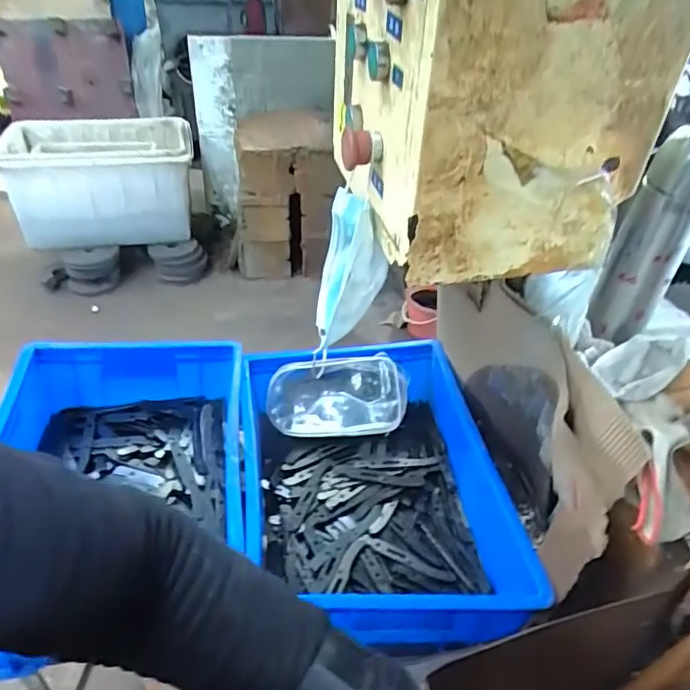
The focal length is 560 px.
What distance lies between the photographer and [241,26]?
99.93 inches

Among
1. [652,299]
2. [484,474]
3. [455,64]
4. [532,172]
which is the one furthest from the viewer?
[484,474]

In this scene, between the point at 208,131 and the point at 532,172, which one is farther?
the point at 208,131

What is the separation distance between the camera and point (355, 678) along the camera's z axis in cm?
30.8

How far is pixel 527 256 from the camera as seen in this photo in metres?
0.496

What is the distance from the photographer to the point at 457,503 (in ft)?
2.440

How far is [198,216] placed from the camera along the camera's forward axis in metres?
2.296

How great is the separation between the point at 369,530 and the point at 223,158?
1993mm

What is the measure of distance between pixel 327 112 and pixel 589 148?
5.681 ft

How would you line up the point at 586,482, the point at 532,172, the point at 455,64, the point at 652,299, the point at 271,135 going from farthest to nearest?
the point at 271,135 > the point at 652,299 > the point at 586,482 > the point at 532,172 > the point at 455,64

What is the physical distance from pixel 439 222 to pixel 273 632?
0.318m

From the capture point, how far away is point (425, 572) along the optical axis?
0.666m

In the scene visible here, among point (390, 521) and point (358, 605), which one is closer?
point (358, 605)

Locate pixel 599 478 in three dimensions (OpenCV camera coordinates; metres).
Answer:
(0.217, 0.114, 0.476)

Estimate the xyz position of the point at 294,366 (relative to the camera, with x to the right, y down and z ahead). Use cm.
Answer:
(-7.3, 3.1, 80.9)

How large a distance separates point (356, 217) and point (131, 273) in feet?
5.906

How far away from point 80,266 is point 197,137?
770 millimetres

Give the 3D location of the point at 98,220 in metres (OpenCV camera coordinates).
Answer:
(-0.902, -0.455, 2.057)

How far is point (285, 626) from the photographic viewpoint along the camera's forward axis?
0.307 metres

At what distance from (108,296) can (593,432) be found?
6.546 ft

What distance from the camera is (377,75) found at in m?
0.477

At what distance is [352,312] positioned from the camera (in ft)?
1.881

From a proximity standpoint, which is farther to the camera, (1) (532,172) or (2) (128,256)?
(2) (128,256)
